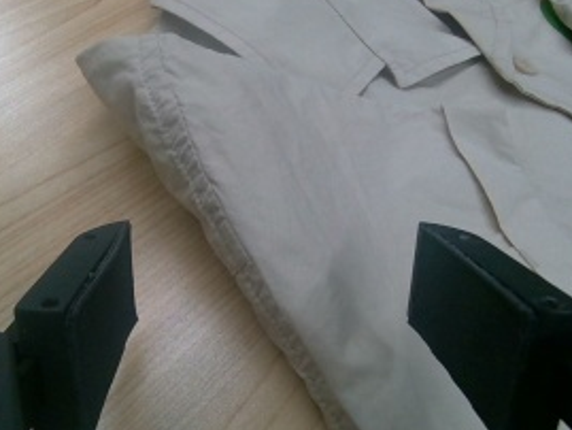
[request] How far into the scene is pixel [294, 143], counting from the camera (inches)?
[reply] Approximately 5.7 in.
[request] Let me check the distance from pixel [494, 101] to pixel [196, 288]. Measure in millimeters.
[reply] 140 mm or so.
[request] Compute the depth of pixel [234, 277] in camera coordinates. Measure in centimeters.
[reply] 12.8 cm from the camera.
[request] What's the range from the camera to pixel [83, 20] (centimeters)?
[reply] Pixel [83, 20] sits about 18.5 cm away.
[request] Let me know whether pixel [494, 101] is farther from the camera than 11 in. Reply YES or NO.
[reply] NO
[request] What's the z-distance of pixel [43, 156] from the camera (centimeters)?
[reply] About 14.4 cm.
